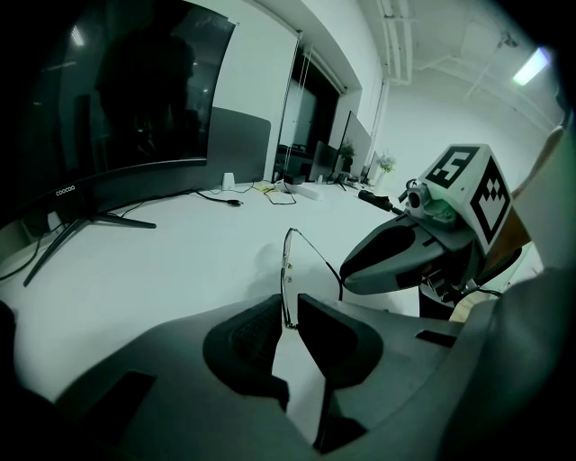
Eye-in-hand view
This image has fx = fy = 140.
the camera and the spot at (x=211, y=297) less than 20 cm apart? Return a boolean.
true
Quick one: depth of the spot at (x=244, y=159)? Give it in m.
0.447 m
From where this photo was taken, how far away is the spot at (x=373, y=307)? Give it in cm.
16.6 cm
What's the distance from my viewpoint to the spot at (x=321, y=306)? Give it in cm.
8.3 cm
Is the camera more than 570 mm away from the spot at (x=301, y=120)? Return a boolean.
true
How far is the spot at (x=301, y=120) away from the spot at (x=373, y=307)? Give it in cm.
156.0 cm
